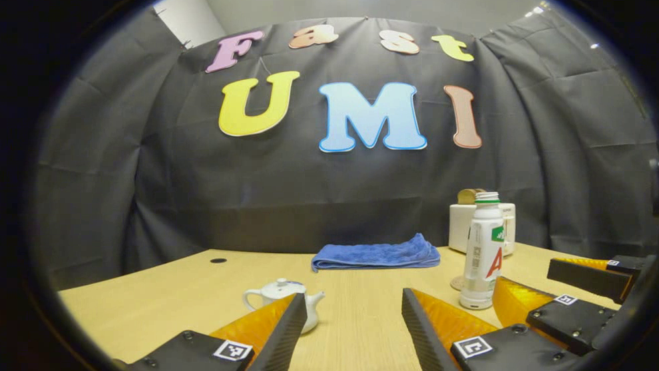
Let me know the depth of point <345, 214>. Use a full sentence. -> Looking through the camera, point <345, 214> is about 0.692 meters away.
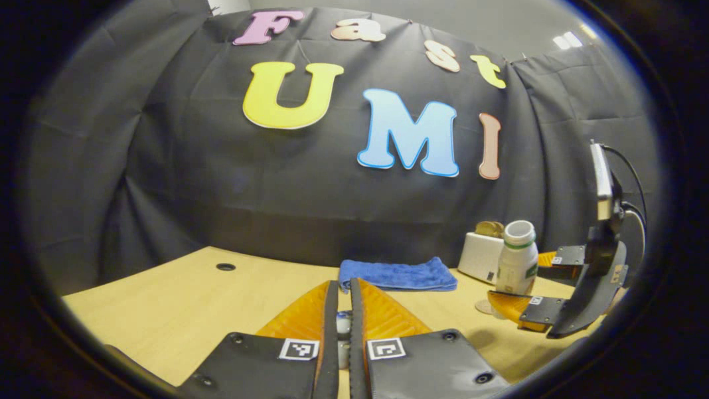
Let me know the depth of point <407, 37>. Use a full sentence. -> Looking through the camera, point <407, 37> is about 0.719 meters away.
